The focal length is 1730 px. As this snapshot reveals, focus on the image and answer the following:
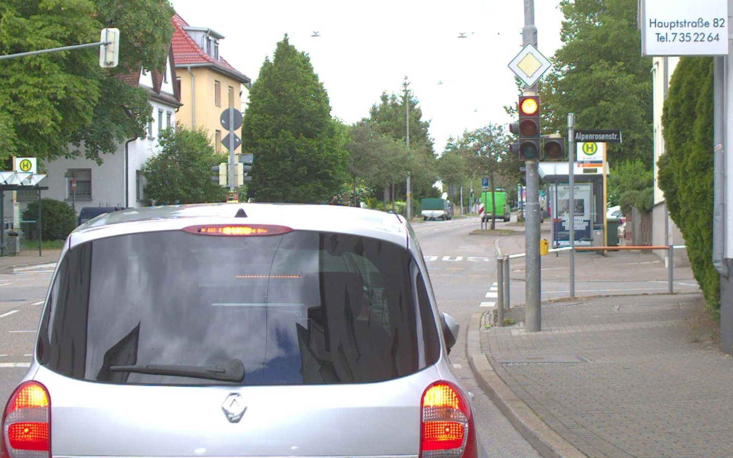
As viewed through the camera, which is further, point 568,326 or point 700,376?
point 568,326

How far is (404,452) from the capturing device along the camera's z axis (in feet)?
17.4

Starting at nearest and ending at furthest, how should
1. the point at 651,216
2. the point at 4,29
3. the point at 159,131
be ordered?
the point at 651,216, the point at 4,29, the point at 159,131

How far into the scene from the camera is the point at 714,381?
14718 millimetres

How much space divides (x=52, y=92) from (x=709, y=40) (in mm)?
47900

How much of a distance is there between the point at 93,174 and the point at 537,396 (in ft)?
201

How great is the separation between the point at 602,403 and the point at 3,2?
53.7 meters

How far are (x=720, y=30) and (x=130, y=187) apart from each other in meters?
64.0

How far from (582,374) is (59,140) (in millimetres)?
50639

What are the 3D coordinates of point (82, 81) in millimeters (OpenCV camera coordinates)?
(-10475, -5428, 63742)

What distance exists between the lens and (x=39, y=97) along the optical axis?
6221 cm

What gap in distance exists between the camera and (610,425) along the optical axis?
39.7 feet

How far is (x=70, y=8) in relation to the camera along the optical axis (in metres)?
64.5

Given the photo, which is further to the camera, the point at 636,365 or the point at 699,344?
the point at 699,344

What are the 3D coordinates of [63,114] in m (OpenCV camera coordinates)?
(-10.94, -4.10, 62.34)

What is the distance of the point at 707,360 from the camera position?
17.0m

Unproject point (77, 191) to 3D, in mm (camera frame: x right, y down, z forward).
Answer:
(-13311, -1701, 79385)

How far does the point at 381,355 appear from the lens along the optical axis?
5354 mm

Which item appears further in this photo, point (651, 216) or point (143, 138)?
point (143, 138)

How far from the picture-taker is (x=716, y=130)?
58.3 ft

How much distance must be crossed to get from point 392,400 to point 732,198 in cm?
1224

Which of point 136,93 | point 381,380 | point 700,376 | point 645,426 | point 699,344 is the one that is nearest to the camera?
point 381,380

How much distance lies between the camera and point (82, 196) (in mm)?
79330
